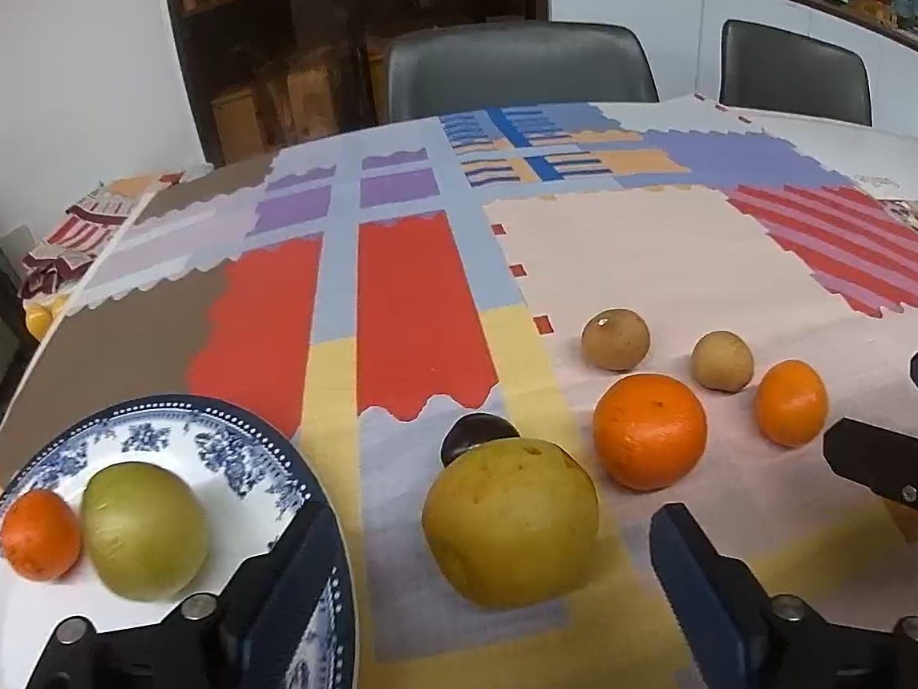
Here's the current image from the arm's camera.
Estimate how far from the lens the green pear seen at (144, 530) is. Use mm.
approx. 116 millimeters
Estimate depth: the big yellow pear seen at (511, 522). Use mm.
approx. 115 millimeters
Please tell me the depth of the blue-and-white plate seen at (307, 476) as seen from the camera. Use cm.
approx. 16.0 centimeters
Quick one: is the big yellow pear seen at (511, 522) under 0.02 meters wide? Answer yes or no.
no
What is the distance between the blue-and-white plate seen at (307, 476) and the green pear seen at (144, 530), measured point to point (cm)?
approx. 6.1 centimeters
